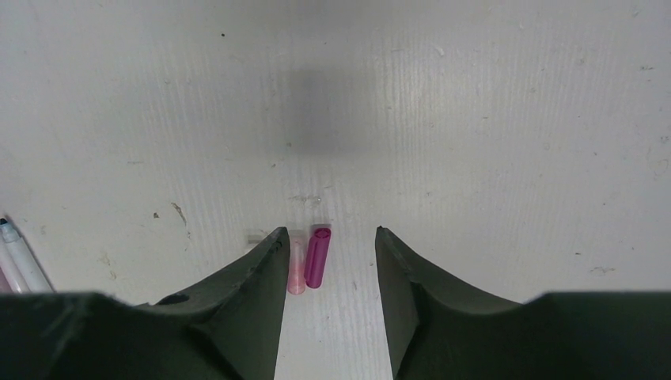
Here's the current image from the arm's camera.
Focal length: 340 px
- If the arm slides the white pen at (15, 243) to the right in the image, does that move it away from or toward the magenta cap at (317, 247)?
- Toward
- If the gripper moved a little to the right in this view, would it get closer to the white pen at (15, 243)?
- No
